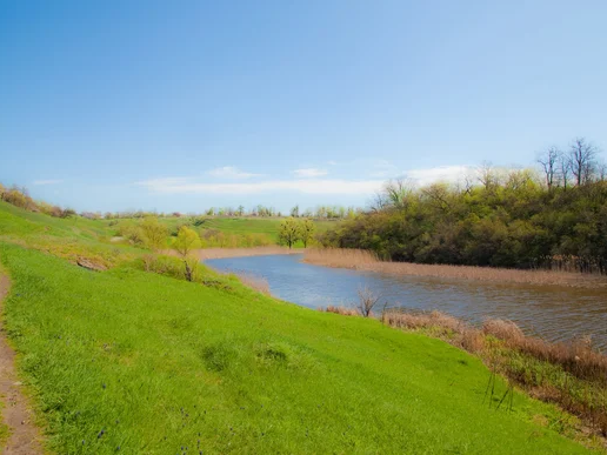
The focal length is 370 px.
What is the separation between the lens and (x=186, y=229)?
51741 mm

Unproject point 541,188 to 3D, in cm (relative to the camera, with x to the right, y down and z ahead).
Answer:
(3964, -643, 6101)

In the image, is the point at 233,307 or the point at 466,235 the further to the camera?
the point at 466,235

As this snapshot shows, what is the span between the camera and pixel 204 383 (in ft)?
24.7

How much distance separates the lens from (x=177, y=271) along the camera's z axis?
1972 cm

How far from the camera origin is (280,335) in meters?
11.7

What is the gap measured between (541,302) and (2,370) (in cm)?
3173

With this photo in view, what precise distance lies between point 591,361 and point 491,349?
3.58 metres

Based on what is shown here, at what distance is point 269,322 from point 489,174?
237 ft

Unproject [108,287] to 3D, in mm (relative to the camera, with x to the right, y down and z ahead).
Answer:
(-6846, 2118, 13296)

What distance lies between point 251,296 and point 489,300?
20933 millimetres

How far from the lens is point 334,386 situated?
8553mm

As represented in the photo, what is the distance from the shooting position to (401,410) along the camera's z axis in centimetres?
790

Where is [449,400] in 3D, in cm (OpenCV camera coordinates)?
(379, 447, 954)

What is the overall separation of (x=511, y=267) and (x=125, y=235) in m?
56.4

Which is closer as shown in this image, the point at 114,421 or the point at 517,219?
the point at 114,421

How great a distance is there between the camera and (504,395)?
408 inches

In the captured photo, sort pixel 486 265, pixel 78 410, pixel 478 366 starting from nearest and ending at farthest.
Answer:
pixel 78 410 → pixel 478 366 → pixel 486 265

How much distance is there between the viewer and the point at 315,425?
6.90 m

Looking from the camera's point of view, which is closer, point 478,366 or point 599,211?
point 478,366

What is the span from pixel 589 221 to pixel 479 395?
1676 inches

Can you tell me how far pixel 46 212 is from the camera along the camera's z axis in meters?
76.7

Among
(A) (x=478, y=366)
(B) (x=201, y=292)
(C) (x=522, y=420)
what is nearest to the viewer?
(C) (x=522, y=420)
